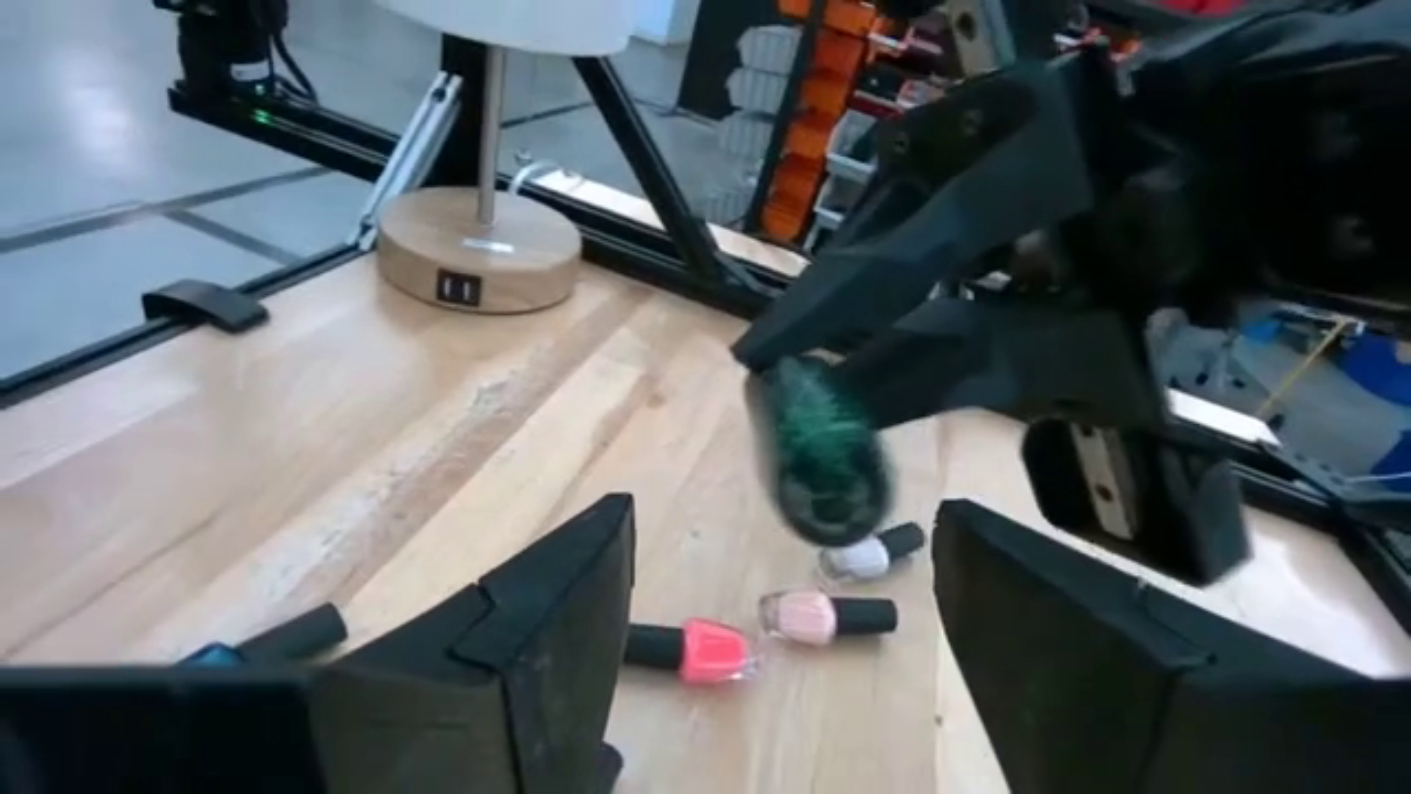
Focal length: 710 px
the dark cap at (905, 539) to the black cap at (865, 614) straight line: 6.2 cm
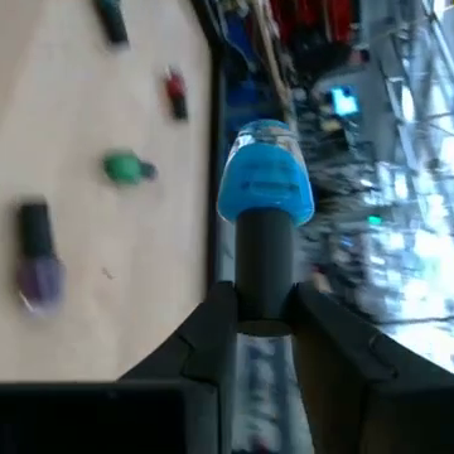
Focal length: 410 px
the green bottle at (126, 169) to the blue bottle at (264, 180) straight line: 22.3 cm
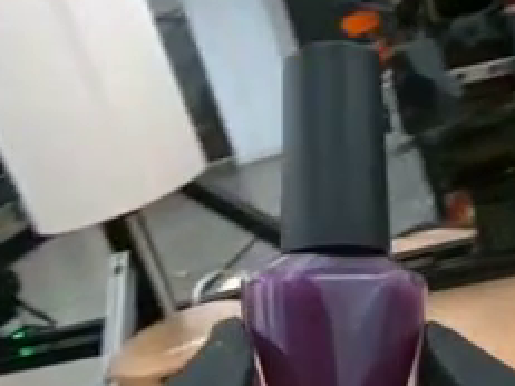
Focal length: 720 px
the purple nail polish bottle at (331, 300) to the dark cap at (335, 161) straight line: 1.9 cm
